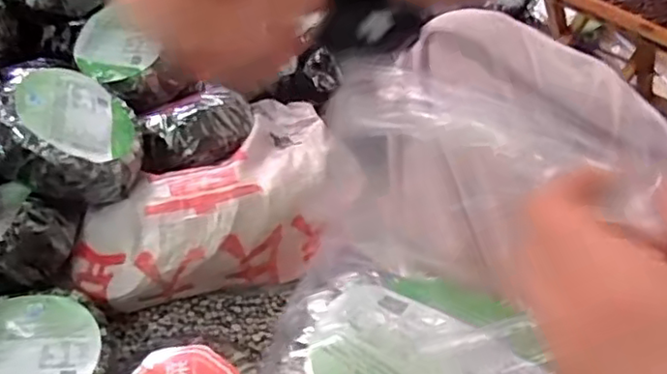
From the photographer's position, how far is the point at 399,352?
15.07 inches

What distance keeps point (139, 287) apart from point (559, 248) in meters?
0.66

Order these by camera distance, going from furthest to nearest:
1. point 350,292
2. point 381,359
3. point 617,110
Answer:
point 617,110 → point 350,292 → point 381,359

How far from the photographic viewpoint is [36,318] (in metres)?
0.71

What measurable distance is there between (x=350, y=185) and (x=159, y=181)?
266 millimetres

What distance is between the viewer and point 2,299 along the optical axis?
71.8 centimetres

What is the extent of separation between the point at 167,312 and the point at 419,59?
0.55 m

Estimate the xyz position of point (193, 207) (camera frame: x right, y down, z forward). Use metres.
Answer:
(-0.179, 0.026, 0.809)

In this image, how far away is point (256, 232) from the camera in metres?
0.83

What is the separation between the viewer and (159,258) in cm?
77.9

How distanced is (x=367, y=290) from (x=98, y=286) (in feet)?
1.62

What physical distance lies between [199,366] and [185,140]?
33.8 centimetres

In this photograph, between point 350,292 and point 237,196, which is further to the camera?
point 237,196

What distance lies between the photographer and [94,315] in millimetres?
733

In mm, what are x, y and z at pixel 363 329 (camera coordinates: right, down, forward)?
(18, 86, 392)

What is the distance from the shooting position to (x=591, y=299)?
0.610 feet

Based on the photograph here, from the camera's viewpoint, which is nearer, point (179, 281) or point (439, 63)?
point (439, 63)

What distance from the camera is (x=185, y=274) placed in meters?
0.79

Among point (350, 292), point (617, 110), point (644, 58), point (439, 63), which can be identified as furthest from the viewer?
point (644, 58)

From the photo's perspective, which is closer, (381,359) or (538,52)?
(381,359)

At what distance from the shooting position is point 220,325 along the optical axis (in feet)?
2.77

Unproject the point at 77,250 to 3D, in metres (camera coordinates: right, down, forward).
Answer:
(-0.336, 0.084, 0.831)

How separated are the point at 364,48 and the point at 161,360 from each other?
450mm
